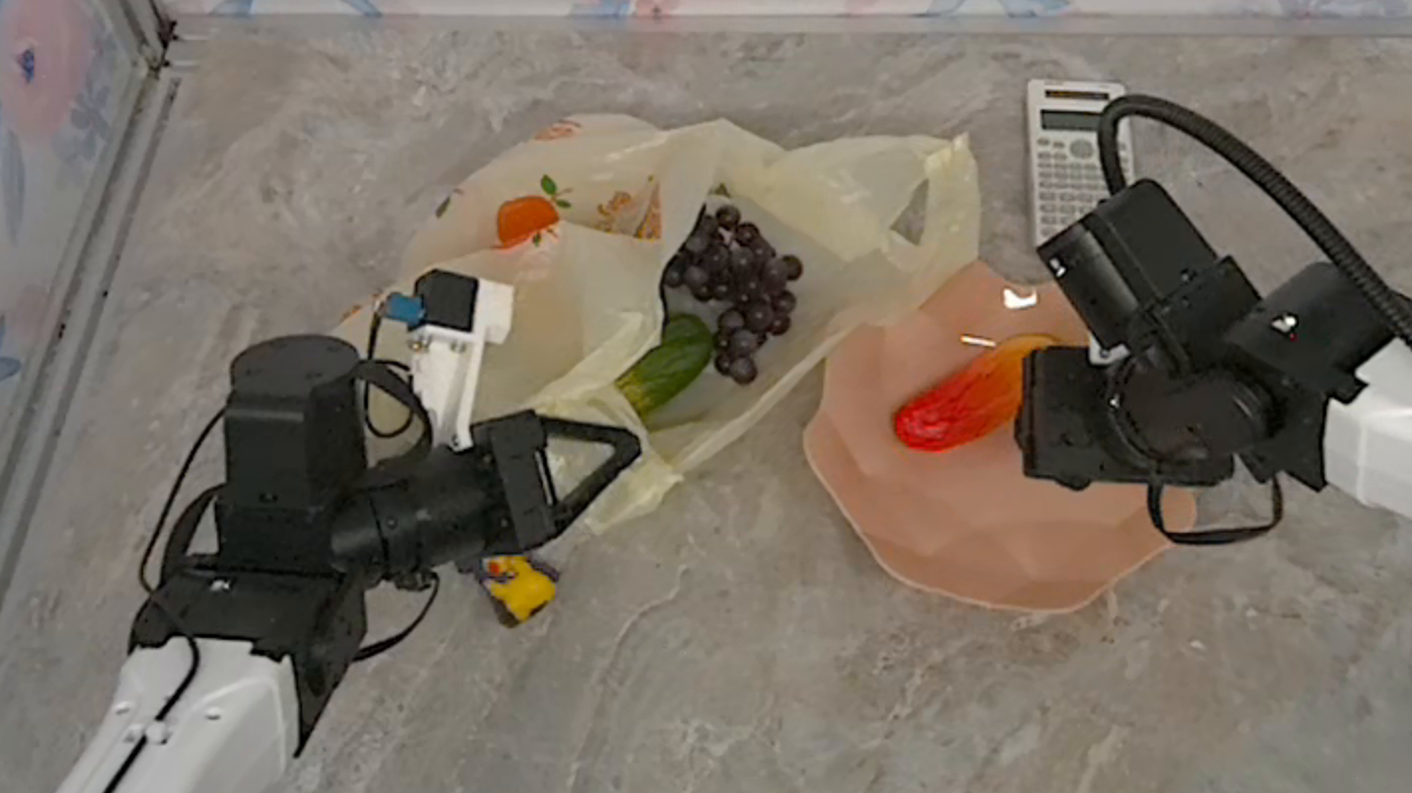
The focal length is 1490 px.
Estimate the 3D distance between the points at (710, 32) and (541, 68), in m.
0.144
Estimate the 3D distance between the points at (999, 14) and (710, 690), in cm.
64.9
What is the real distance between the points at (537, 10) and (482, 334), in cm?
55.6
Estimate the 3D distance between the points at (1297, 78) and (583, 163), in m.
0.596
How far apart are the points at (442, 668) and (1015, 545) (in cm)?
36.1
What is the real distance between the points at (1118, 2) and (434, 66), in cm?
58.4
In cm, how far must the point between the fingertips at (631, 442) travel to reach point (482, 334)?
10.8
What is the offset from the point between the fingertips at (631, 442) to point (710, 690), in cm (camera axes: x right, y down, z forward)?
4.0, 16.2, 7.6
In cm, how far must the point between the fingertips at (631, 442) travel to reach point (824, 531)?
19.8
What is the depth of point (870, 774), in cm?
85.9
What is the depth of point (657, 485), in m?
0.793
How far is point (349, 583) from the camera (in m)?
0.655
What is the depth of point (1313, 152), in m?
1.172
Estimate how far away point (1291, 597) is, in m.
0.935
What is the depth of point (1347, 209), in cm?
113.4
